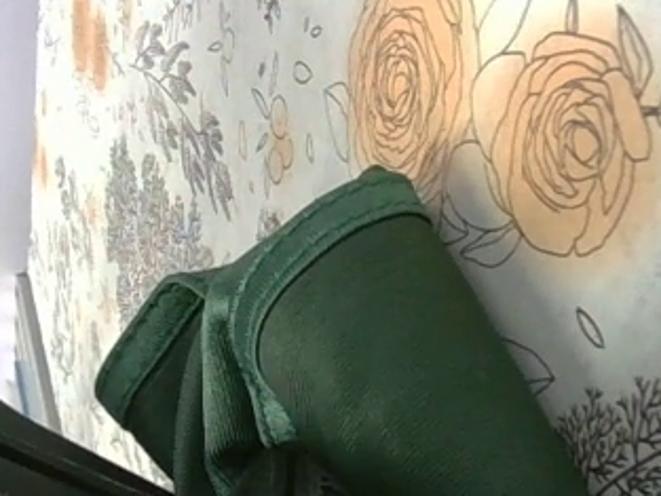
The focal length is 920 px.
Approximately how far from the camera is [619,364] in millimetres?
103

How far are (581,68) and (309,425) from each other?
5.5 centimetres

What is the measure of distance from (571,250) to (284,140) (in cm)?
9.2

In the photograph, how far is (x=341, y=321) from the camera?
11.7cm

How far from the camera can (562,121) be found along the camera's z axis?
0.368 ft

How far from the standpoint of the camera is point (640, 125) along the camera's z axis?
101mm

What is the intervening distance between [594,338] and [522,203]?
21mm

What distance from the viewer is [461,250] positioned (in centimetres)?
13.3

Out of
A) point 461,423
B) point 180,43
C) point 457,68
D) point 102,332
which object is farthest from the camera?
point 102,332

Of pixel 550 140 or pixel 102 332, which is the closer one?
pixel 550 140

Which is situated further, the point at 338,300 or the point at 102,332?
the point at 102,332

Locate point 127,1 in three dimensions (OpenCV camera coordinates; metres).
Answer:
(-0.068, -0.081, 0.312)

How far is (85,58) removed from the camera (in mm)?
384

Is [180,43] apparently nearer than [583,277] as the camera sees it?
No

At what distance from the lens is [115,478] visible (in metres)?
0.14

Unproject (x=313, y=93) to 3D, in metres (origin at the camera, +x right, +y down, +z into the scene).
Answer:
(-0.003, -0.029, 0.178)

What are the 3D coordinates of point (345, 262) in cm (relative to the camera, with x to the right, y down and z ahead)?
(0.2, 0.2, 12.1)

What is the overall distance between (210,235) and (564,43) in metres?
0.14

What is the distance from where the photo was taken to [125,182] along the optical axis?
0.33 metres

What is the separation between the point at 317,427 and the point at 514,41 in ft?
0.18

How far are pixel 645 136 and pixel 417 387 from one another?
0.04m

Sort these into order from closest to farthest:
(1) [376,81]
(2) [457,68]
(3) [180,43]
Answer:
(2) [457,68], (1) [376,81], (3) [180,43]

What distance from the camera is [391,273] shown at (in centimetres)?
11.9
